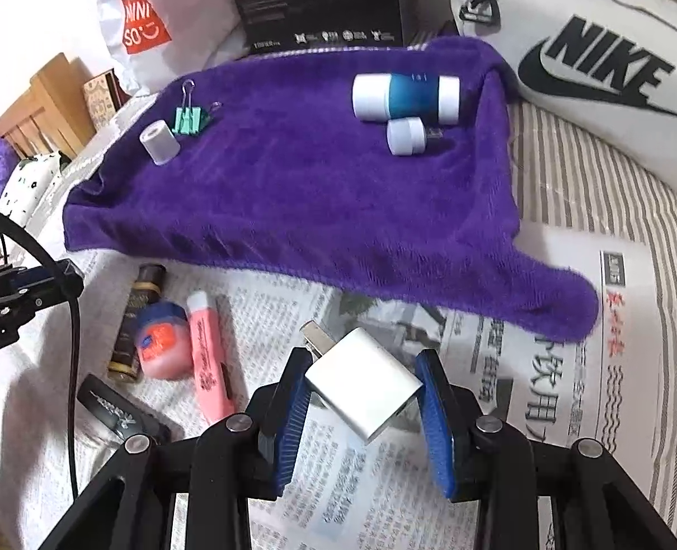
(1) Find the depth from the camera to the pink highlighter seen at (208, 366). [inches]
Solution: 6.1
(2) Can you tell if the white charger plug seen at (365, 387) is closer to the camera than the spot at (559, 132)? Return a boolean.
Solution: true
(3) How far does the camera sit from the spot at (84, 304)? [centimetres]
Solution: 21.5
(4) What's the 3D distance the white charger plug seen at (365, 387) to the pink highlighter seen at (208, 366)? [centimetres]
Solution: 9.1
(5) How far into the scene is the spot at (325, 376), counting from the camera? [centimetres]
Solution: 10.4
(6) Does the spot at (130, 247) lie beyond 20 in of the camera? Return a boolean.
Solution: false
